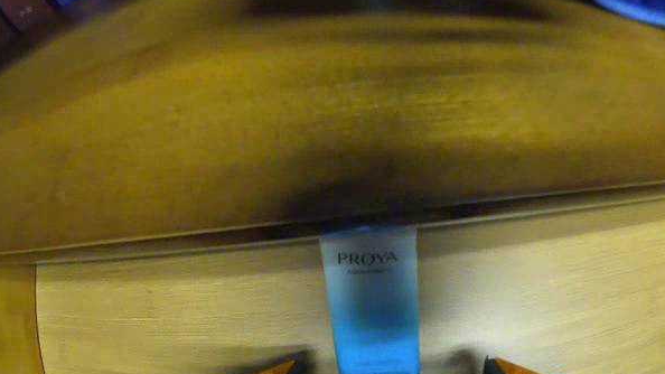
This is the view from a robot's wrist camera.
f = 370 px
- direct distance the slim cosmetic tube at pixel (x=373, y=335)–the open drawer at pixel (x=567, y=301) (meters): 0.091
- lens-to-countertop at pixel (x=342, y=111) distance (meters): 0.075
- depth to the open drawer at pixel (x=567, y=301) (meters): 0.126
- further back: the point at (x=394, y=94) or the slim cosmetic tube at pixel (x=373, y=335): slim cosmetic tube at pixel (x=373, y=335)
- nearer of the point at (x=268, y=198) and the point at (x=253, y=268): point at (x=268, y=198)
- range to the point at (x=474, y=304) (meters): 0.133
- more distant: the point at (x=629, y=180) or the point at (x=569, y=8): point at (x=569, y=8)
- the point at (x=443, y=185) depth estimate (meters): 0.064
